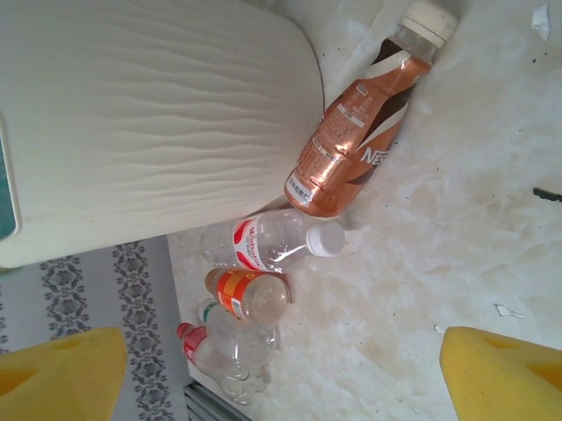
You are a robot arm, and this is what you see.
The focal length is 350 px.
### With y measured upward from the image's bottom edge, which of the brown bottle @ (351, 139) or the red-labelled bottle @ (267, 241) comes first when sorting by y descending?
the brown bottle

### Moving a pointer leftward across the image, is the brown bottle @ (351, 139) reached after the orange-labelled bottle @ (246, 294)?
no

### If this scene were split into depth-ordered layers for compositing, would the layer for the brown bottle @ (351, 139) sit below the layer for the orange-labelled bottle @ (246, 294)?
no

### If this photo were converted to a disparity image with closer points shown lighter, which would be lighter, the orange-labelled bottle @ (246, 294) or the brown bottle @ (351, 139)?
the brown bottle

